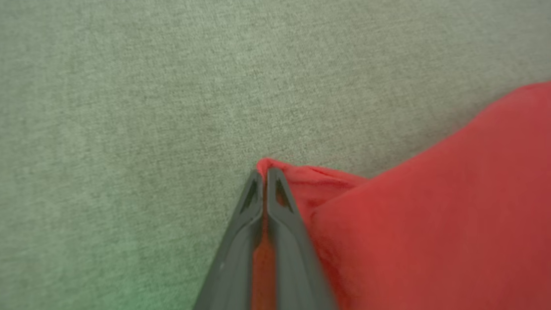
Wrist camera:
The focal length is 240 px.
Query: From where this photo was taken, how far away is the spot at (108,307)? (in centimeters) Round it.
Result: 8 cm or so.
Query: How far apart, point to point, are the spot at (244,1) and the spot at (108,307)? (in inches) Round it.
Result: 6 in
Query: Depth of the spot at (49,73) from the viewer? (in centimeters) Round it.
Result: It's roughly 10 cm from the lens.
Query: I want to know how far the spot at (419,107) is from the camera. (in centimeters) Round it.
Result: Its depth is about 12 cm.
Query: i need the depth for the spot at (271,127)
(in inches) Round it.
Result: Maybe 4 in.
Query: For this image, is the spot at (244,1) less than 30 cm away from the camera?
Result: yes
